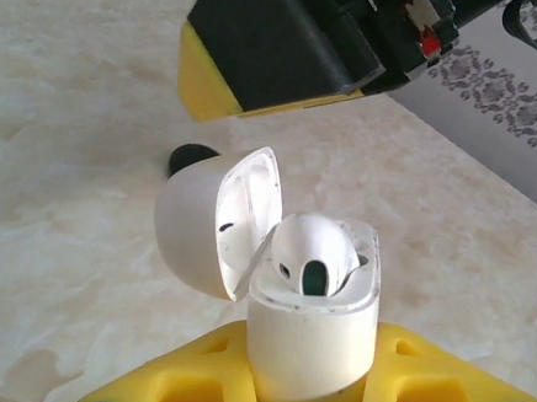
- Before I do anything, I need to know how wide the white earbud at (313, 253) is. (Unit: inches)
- 0.5 inches.
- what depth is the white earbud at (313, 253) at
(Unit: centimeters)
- 7.3 centimeters.
